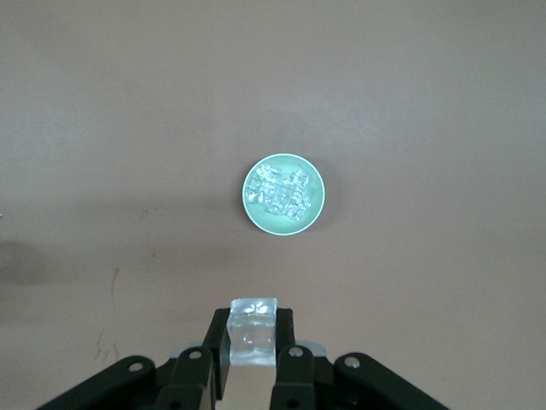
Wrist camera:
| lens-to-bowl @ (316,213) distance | 55.6 centimetres |
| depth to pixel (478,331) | 64.2 centimetres |
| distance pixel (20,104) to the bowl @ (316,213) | 54.2 centimetres |
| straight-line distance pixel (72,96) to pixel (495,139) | 74.6 centimetres |
